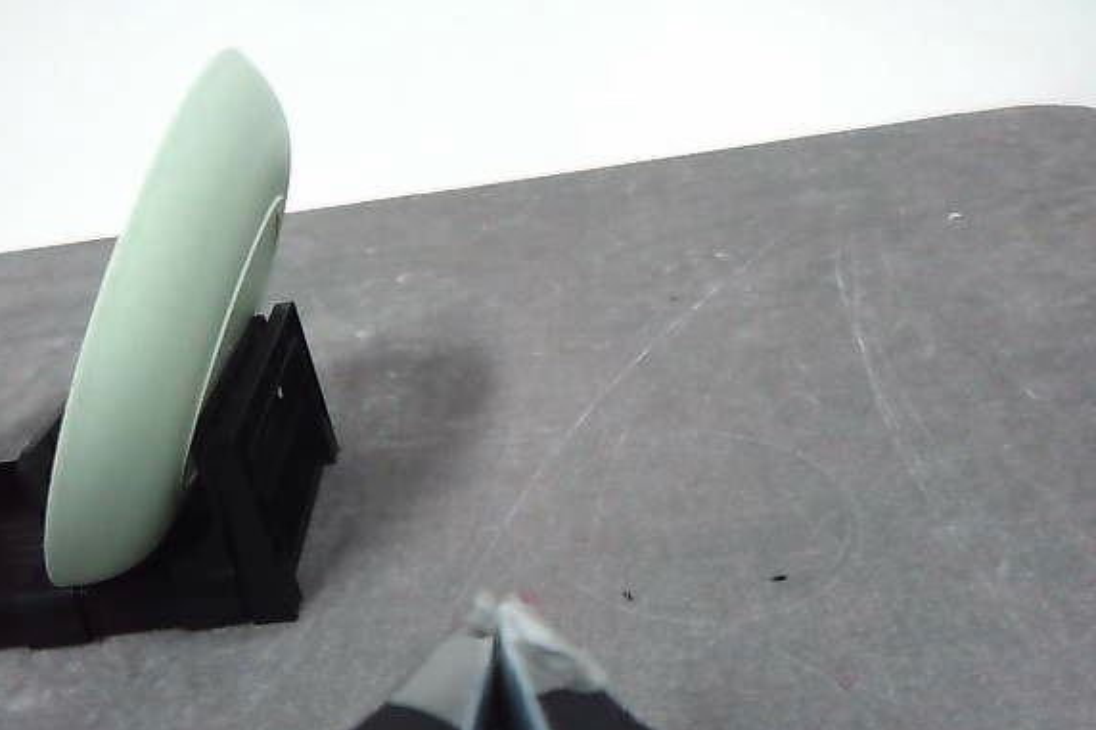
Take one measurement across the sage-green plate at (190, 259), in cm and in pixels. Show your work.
Actual span ≈ 17.4 cm
Edge pixels: (63, 585), (265, 82)
Span in pixels = sqrt((265 - 63)^2 + (585 - 82)^2) = 542 px
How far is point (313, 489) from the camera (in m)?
0.382
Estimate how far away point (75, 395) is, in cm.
22.5
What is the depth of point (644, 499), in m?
0.347
